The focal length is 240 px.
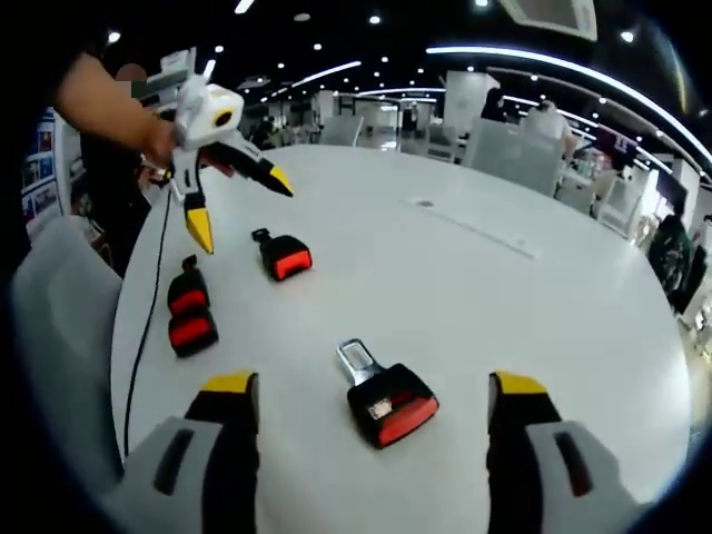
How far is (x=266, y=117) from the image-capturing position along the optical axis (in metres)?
5.040

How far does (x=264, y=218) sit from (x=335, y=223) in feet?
0.482

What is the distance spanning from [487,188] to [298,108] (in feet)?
21.598

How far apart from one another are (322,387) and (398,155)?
1105 millimetres

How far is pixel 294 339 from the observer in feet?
0.651

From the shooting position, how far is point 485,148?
2.712ft

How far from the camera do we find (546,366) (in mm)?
162

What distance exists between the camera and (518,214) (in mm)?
474

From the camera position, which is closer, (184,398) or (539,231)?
(184,398)

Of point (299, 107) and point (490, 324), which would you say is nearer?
point (490, 324)

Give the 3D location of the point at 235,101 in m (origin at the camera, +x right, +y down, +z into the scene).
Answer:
(-0.141, -0.187, 0.176)

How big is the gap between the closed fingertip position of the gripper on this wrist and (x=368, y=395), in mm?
14

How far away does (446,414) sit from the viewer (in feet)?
0.467

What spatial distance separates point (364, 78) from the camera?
4.753 metres

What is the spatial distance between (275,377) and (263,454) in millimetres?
66

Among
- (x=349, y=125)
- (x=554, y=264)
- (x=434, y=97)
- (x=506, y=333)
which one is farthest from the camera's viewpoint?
(x=434, y=97)

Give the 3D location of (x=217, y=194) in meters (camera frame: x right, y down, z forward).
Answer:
(-0.457, -0.247, 0.599)

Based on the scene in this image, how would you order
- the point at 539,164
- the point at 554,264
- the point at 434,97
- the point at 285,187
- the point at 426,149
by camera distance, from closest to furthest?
the point at 285,187, the point at 554,264, the point at 539,164, the point at 426,149, the point at 434,97

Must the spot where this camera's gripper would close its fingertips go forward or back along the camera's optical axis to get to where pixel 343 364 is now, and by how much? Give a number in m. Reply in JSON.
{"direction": "forward", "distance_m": 0.054}

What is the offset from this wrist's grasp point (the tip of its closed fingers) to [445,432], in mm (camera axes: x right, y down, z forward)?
(53, 50, 6)

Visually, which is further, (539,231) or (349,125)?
(349,125)

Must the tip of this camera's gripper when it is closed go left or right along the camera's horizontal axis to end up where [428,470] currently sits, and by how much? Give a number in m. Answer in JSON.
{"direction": "right", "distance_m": 0.038}

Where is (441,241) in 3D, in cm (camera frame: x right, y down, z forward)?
(11.6, -4.8, 34.1)

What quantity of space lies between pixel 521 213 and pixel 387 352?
1.701 ft

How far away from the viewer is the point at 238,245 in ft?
1.101

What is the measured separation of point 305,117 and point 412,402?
6.947m

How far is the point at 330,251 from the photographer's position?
12.40 inches
